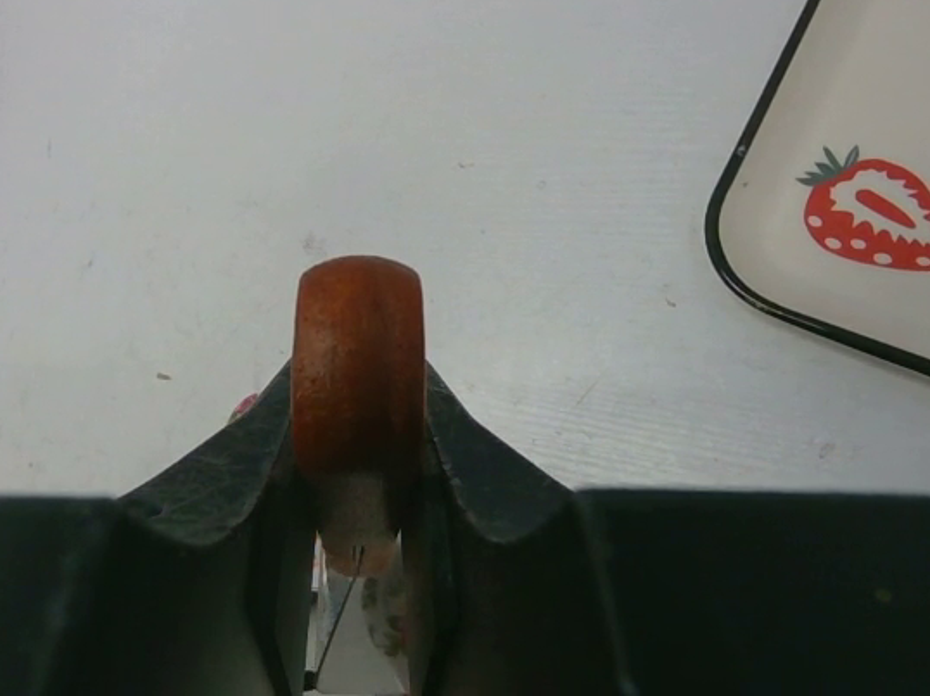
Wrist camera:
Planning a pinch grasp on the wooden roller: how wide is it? ~0.015 m
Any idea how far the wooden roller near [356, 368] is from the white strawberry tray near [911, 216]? ~0.317 m
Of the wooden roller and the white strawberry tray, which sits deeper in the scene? the white strawberry tray
